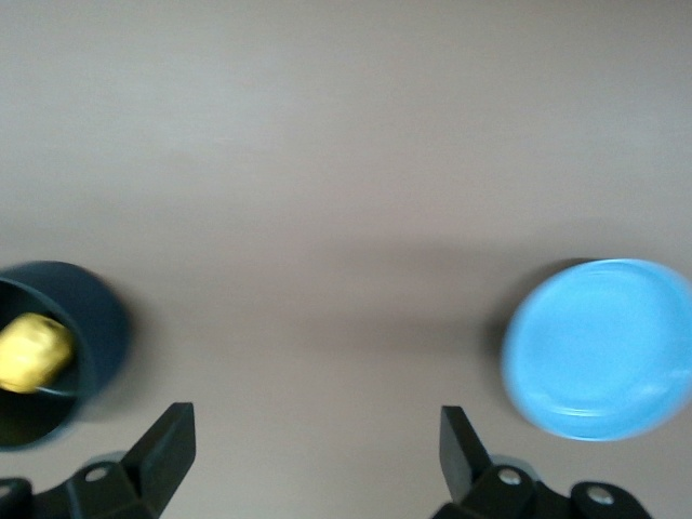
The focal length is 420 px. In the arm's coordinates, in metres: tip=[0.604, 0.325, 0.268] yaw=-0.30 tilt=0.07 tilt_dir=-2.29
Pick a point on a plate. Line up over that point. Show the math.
Plate: pixel (600, 349)
Spot straight below the gripper: (342, 272)
Gap right in the picture ≈ 0.275 m
Gap up in the picture ≈ -0.086 m
Picture right, in the arm's axes = (cos(yaw), sin(yaw)) = (cos(-0.30), sin(-0.30)) = (0.955, -0.296)
Picture up, in the arm's axes = (-sin(yaw), cos(yaw)) = (0.296, 0.955)
Move = gap right × picture right + gap up × picture up = 0.275 × (0.955, -0.296) + (-0.086) × (0.296, 0.955) = (0.237, -0.164) m
Goal = tip + move = (0.604, 0.325) + (0.237, -0.164) = (0.841, 0.161) m
Length of the move = √(0.237² + (-0.164)²) = 0.288 m
Lined up before moving (within 0.02 m)? 0.288 ≥ 0.02, so no
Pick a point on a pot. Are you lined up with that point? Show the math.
Pot: pixel (100, 324)
Spot straight below the gripper: (342, 272)
Gap right in the picture ≈ -0.230 m
Gap up in the picture ≈ -0.040 m
Picture right, in the arm's axes = (cos(yaw), sin(yaw)) = (cos(-0.30), sin(-0.30)) = (0.955, -0.296)
Picture up, in the arm's axes = (-sin(yaw), cos(yaw)) = (0.296, 0.955)
Move = gap right × picture right + gap up × picture up = -0.230 × (0.955, -0.296) + (-0.040) × (0.296, 0.955) = (-0.231, 0.030) m
Goal = tip + move = (0.604, 0.325) + (-0.231, 0.030) = (0.373, 0.355) m
Length of the move = √((-0.231)² + 0.030²) = 0.233 m
Lined up (within 0.02 m)? 0.233 ≥ 0.02, so no
